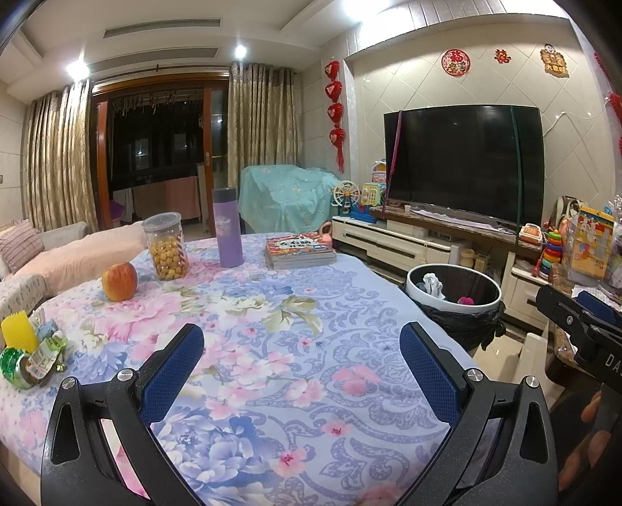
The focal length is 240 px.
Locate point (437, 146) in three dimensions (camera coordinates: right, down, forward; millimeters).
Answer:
(913, -731, 1281)

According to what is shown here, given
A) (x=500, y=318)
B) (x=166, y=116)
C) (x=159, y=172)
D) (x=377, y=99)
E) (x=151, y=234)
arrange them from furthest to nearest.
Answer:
(x=159, y=172)
(x=166, y=116)
(x=377, y=99)
(x=151, y=234)
(x=500, y=318)

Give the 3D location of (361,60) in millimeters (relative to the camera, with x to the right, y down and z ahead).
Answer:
(622, -1951, 1749)

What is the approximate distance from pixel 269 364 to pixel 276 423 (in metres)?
0.090

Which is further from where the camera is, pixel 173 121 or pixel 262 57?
pixel 173 121

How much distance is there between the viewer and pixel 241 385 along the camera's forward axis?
23.8 cm

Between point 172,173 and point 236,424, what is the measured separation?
12.564ft

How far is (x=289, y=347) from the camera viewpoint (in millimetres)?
303

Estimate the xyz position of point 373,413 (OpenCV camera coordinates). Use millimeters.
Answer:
(74, 156, 195)

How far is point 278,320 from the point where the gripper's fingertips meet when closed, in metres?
0.241

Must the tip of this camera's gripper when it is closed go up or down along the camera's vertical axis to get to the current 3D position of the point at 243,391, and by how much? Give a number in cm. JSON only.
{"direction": "down", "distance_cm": 11.4}

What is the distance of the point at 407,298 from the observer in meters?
0.386

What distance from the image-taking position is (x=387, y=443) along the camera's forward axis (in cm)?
15.8

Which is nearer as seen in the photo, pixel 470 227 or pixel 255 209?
pixel 470 227

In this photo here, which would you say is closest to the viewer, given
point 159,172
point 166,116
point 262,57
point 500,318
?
point 500,318

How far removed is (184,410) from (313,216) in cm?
200.9

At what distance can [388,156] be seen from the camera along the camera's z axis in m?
1.616

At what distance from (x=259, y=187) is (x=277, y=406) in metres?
2.295

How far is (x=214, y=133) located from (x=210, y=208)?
3.135ft

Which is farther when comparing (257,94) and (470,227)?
(257,94)

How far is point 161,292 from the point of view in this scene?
461 millimetres

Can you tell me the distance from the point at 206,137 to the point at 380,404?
9.843 feet

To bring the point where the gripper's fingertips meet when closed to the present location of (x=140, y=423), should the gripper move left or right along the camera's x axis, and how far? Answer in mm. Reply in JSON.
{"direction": "left", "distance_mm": 43}

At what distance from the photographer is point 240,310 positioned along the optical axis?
38.9cm

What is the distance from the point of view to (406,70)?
4.636 ft

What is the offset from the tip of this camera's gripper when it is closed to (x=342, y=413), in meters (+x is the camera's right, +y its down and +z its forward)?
(0.043, 0.120, 0.067)

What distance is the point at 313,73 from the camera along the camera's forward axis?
7.820 feet
